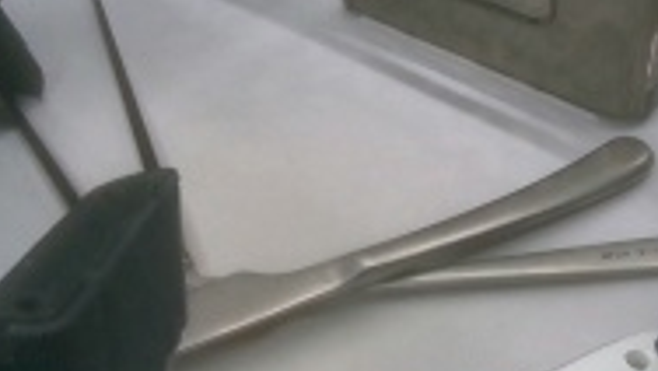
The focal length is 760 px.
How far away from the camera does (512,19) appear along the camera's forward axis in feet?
0.884

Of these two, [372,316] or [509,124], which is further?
[509,124]

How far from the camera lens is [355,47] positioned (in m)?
0.326

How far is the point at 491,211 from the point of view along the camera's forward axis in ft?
0.779

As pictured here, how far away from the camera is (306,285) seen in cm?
22.2

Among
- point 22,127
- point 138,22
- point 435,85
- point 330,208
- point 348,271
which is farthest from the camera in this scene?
point 138,22

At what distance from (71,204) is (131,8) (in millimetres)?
136

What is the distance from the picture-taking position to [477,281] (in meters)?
0.225

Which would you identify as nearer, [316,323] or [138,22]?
[316,323]

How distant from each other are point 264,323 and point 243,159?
0.276ft

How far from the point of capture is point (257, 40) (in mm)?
341

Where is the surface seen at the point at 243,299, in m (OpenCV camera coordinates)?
(-0.024, 0.033, 0.221)

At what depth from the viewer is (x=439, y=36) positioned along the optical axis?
308 millimetres

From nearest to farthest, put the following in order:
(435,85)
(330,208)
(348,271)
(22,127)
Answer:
(348,271) < (330,208) < (435,85) < (22,127)

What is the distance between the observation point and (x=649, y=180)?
246 millimetres

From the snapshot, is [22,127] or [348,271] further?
[22,127]

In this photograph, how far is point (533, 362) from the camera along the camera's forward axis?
0.679 ft

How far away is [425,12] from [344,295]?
135mm

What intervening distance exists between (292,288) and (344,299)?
17 millimetres

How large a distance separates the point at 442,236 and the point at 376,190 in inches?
1.54

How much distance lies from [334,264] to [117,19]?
21.0 cm

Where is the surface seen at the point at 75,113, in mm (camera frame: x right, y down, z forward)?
(-106, -30, 323)

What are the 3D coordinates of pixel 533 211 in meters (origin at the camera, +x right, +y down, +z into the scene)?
(0.064, 0.008, 0.236)
